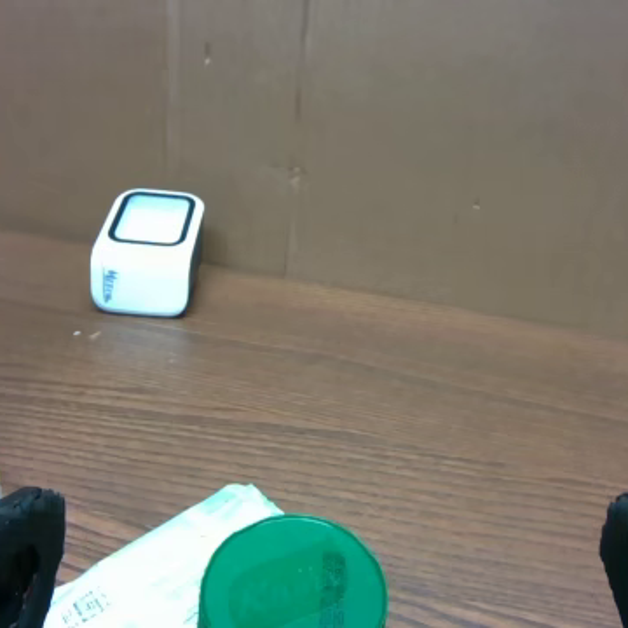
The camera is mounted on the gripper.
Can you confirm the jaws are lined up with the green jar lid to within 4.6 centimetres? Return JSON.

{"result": false}

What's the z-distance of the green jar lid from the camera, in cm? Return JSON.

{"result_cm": 20.1}

